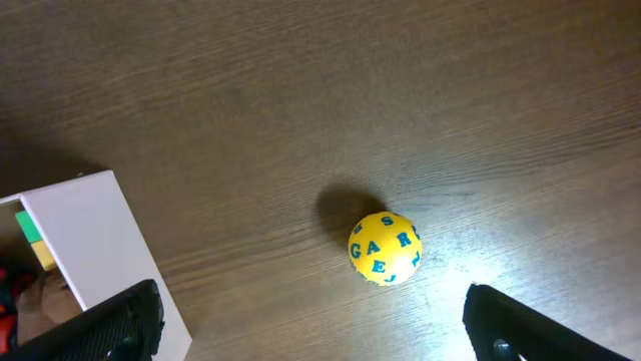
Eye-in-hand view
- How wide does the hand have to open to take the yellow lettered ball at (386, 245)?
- approximately 6.1 centimetres
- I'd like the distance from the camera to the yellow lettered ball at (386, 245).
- approximately 26.6 centimetres
